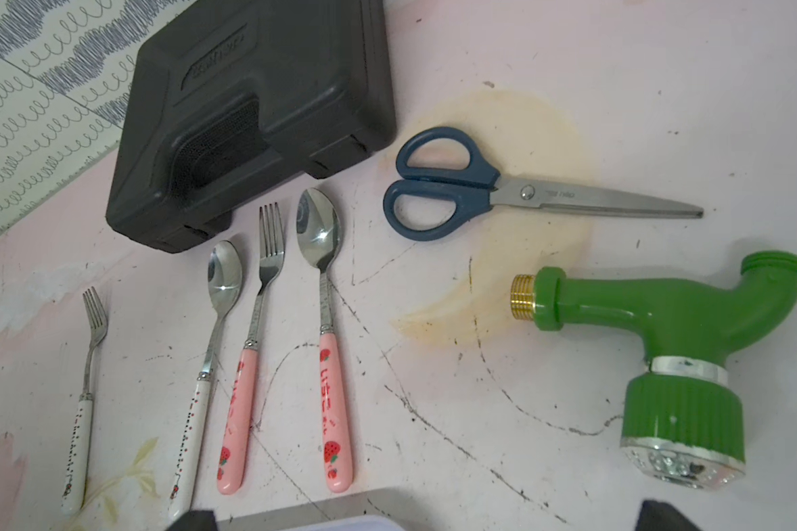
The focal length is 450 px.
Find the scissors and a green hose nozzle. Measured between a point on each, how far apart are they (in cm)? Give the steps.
Scissors: pixel (475, 185), depth ≈ 25.6 cm
Green hose nozzle: pixel (682, 422), depth ≈ 15.0 cm
Gap across the image ≈ 10.8 cm
Depth gap = 25.6 - 15.0 = 10.6 cm
Straight-line distance = √(gap across the image² + depth gap²) = √(10.8² + 10.6²) = 15.1 cm
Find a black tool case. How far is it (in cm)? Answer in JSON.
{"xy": [262, 78], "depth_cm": 29.3}
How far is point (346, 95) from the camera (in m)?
0.266
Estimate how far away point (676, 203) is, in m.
0.204
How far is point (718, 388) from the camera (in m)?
0.154
